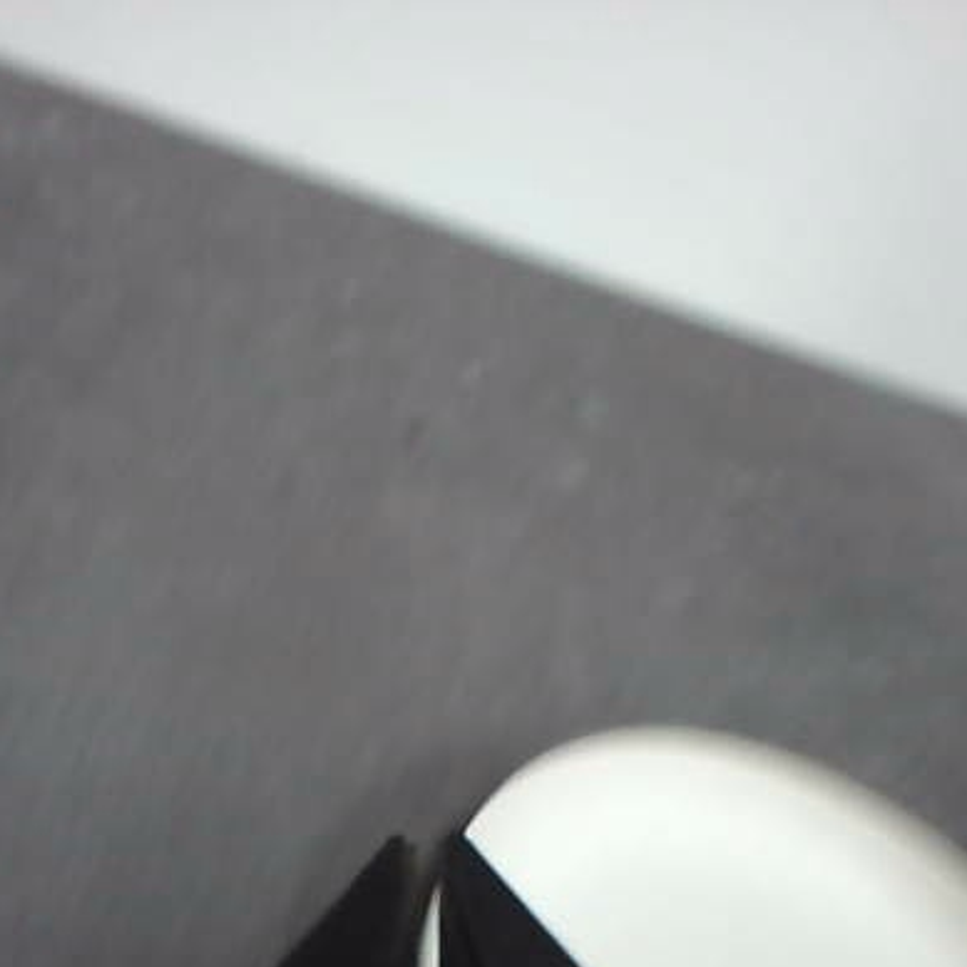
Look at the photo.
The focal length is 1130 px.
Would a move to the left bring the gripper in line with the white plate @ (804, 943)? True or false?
false
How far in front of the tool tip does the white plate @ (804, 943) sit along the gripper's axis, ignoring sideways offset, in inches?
Around 6.4 in to go.
